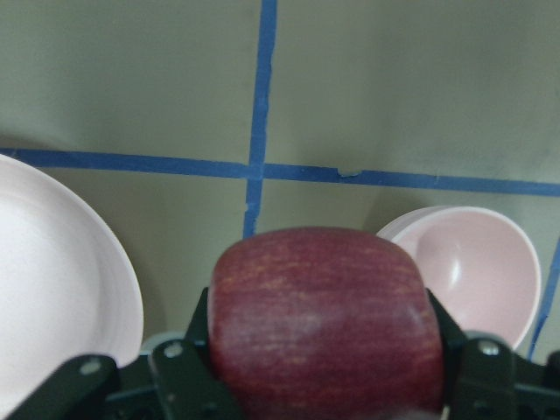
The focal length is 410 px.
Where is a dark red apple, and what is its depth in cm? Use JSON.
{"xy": [324, 323], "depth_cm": 11.2}
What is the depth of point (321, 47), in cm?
25.0
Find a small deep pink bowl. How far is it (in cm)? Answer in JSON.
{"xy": [477, 260], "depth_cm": 28.8}
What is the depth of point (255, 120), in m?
0.25
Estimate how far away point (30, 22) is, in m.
0.22
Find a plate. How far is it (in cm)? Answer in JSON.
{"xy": [71, 299], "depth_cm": 25.6}
